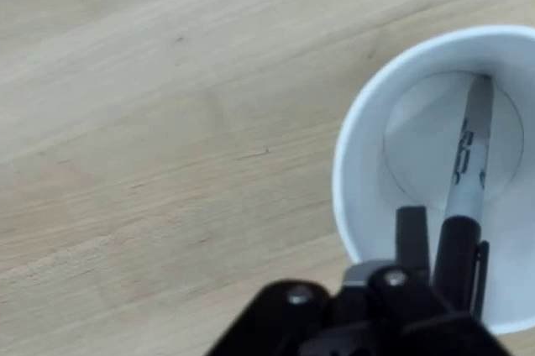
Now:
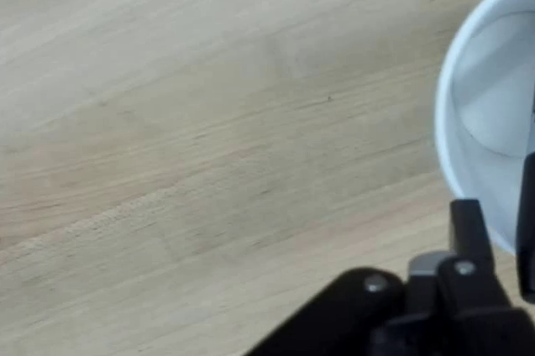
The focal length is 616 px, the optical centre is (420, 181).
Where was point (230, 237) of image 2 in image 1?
[167, 285]
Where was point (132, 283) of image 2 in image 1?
[67, 330]
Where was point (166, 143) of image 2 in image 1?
[104, 192]
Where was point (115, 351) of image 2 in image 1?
out of view
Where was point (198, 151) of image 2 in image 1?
[136, 200]
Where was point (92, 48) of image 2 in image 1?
[32, 98]
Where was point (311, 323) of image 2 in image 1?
on the gripper
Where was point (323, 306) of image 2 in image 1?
on the gripper
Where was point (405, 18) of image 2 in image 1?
[342, 75]
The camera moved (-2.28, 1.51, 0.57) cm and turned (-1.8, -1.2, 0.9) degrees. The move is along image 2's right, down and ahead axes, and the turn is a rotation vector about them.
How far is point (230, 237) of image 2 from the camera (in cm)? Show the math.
In image 1: (167, 285)
Lens distortion: small
Without the rotation = (167, 285) rotated by (1.8, 1.2, -0.9) degrees = (185, 268)
Parallax in x = 185 − 230 = -45 px
Pixels from centre = 185 − 420 = -235 px
Depth = (focal length × move right − pixels from centre × move ahead) ÷ parallax = (616 × (-2.28) − (-235) × 0.57) ÷ (-45) = (-1404.48 − (-133.95)) ÷ (-45) = -1270.53 ÷ (-45) = 28.2 cm
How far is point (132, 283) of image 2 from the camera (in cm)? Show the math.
In image 1: (67, 330)
Lens distortion: small
Without the rotation = (67, 330) rotated by (1.8, 1.2, -0.9) degrees = (89, 313)
Parallax in x = 89 − 132 = -43 px
Pixels from centre = 89 − 420 = -331 px
Depth = (focal length × move right − pixels from centre × move ahead) ÷ parallax = (616 × (-2.28) − (-331) × 0.57) ÷ (-43) = (-1404.48 − (-188.67)) ÷ (-43) = -1215.81 ÷ (-43) = 28.3 cm
